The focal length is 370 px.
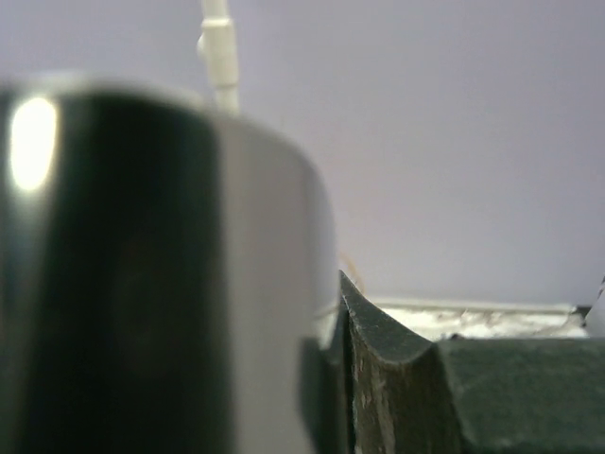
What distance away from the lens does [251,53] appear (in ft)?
1.617

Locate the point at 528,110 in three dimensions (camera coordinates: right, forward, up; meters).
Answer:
(0.294, 0.483, 0.157)

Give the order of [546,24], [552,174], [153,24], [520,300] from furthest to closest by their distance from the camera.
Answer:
[520,300] > [552,174] > [153,24] > [546,24]

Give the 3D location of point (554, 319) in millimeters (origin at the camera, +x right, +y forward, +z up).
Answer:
(432, 636, -155)

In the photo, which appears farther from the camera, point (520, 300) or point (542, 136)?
point (520, 300)

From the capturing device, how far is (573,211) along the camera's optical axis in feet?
1.827

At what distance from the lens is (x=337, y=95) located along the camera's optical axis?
50.7 centimetres

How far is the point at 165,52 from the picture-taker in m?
0.496

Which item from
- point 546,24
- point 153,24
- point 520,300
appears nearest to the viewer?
point 546,24

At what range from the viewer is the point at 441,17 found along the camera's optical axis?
440 mm

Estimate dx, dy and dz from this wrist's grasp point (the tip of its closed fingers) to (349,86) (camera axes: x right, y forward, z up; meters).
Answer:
(0.065, 0.350, 0.213)

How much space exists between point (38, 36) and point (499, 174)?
0.678 metres

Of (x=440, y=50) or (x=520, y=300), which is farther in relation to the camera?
(x=520, y=300)

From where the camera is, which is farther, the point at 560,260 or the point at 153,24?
the point at 560,260

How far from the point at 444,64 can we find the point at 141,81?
41.3 centimetres

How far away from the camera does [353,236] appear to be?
2.089 feet

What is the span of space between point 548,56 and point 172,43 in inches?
18.76

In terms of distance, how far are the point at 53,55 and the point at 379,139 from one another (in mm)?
476

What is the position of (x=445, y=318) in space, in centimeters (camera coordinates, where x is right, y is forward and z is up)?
(24.7, 64.9, -15.6)

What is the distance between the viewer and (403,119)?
0.514 metres

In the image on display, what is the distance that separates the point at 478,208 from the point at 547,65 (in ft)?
0.694

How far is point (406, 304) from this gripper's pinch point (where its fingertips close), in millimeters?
577

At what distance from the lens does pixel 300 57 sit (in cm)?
48.9

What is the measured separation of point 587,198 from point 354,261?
1.202ft

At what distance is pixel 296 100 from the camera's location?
1.703 ft

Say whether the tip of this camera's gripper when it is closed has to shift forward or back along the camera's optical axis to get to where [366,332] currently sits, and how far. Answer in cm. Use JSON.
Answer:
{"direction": "back", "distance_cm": 6.7}

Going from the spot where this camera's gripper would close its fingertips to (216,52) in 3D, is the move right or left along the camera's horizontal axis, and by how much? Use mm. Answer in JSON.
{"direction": "left", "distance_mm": 90}
